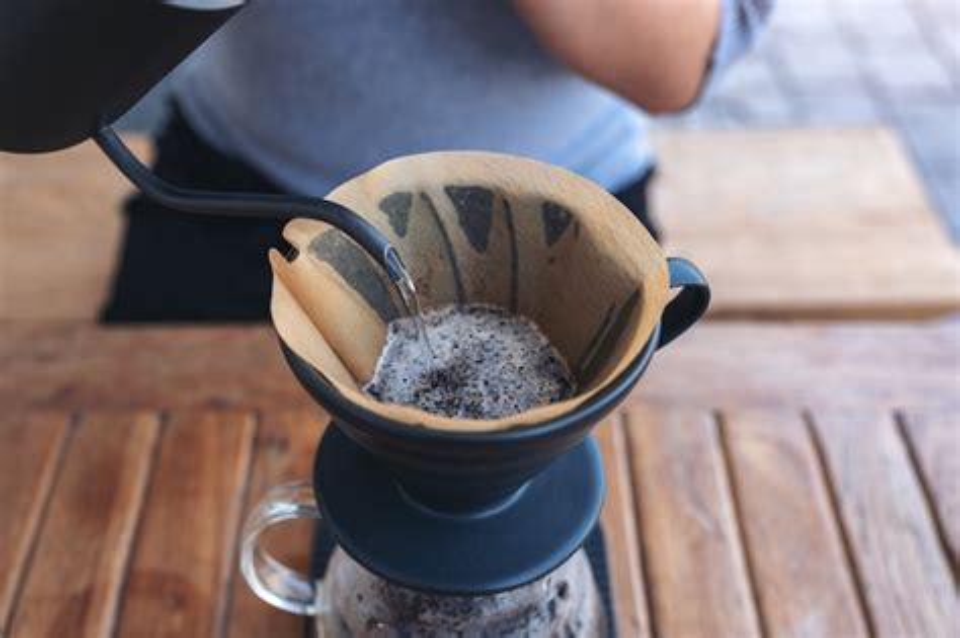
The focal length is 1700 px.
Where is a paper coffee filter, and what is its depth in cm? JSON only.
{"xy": [472, 262], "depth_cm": 53.5}
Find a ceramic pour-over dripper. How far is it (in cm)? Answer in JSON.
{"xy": [513, 266], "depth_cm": 53.5}
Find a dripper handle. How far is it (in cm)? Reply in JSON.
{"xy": [683, 300], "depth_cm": 52.1}
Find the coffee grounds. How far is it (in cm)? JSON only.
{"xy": [470, 365], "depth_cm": 52.8}
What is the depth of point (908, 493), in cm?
65.6
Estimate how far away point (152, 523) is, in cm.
63.5
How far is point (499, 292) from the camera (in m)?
0.542
